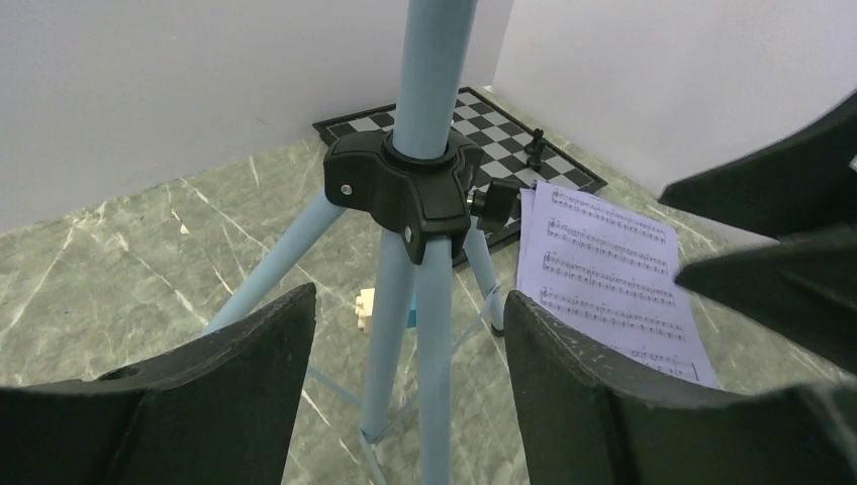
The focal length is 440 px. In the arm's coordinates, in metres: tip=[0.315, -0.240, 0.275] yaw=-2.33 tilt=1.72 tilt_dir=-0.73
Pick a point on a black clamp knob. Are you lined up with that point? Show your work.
Black clamp knob: at (492, 202)
Spot straight below the gripper: below the picture
Gap right in the picture ≈ 0.027 m
Gap up in the picture ≈ 0.033 m
Picture right, in the arm's axes = (cos(yaw), sin(yaw)) = (cos(-2.33), sin(-2.33)) = (-0.688, -0.725)
Picture up, in the arm's axes = (-sin(yaw), cos(yaw)) = (0.725, -0.688)
Move = gap right · picture right + gap up · picture up = 0.027 · (-0.688, -0.725) + 0.033 · (0.725, -0.688) = (0.005, -0.042) m
Goal = tip + move = (0.315, -0.240) + (0.005, -0.042) = (0.320, -0.282) m
Length of the move = √(0.005² + (-0.042)²) = 0.042 m
Lined up (within 0.02 m)? 0.042 ≥ 0.02, so no
